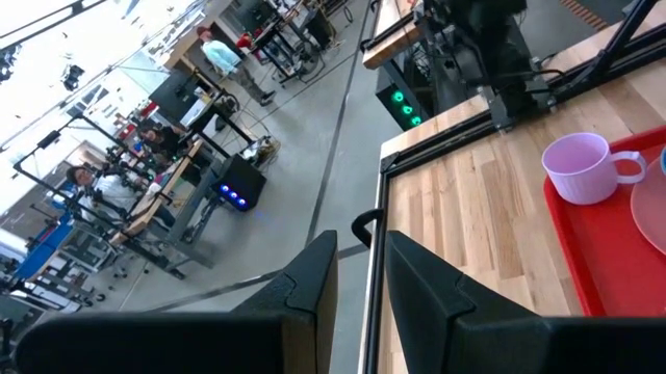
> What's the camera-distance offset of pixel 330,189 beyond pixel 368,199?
I'd say 0.50 metres.
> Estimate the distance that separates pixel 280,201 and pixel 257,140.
About 1.81 metres.
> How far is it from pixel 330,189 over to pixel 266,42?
roughly 4.06 metres
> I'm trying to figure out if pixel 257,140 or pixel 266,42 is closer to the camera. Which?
Pixel 257,140.
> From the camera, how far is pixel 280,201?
Somewhere near 3.62 metres.
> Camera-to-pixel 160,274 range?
It's roughly 4.37 metres from the lens.
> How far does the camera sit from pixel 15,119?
4.64 metres or so.
